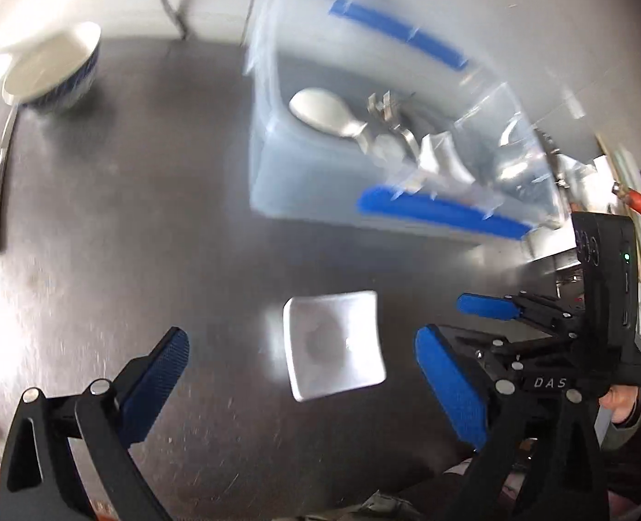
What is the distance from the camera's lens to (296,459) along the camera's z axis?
0.23 m

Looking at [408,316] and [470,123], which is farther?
[470,123]

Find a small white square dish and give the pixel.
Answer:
(333, 350)

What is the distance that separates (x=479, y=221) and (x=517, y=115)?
0.31 meters

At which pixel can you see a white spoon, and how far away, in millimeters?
(325, 111), 325 millimeters

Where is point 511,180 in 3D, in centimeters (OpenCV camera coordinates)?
(33.6, -13.4, 40.2)

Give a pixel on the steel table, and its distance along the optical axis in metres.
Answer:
[141,231], 0.225 metres

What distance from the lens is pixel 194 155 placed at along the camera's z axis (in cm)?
26.2

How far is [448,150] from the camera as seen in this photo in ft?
1.22

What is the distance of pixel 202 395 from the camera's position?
215mm

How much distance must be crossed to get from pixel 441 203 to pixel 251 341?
0.655 ft

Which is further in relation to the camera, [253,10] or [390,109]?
[390,109]

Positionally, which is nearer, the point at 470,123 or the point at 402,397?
the point at 402,397

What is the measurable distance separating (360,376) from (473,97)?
19.86 inches

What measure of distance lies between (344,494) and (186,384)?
213 mm

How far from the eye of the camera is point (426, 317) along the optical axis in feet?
1.08

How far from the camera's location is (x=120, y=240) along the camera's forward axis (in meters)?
0.21

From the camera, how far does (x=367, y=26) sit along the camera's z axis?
29.5cm

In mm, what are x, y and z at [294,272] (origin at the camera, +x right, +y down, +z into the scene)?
(-25, 12, 276)

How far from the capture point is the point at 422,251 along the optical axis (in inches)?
13.84
